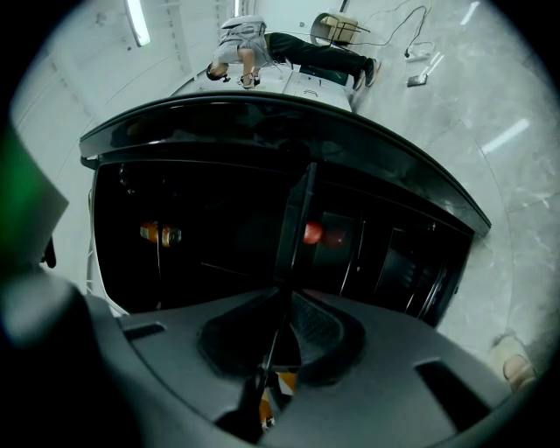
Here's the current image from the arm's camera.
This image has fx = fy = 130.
What's the z-distance of point (x=322, y=221) from the camera? Answer in a sentence.
=> That's 43 cm.
Find the distance between point (x=201, y=263) and the camera. Answer in a sentence.
=> Its depth is about 43 cm.
How far apart are point (x=258, y=231) and point (x=201, y=263) in real space, point to point? Tell me briefly.
=> roughly 25 cm
What is the distance between the camera and point (x=362, y=228)? Tell me briefly.
=> Close to 46 cm.
